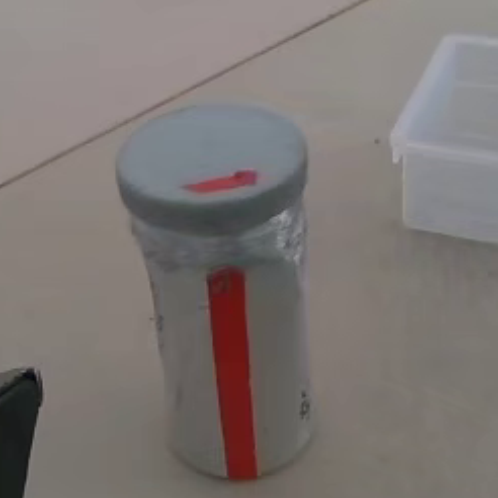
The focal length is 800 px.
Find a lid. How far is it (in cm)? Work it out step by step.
Pixel: (209, 169)
Opposite edges: (118, 169), (304, 169)
Size in the image = 304 - 118 = 186 px
True size ≈ 4.6 cm
Depth = focal length · true size / size in the image = 800 · 4.6 / 186 = 19.8 cm
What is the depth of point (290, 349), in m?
0.231
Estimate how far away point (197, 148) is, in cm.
20.5
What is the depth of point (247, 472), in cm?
25.3
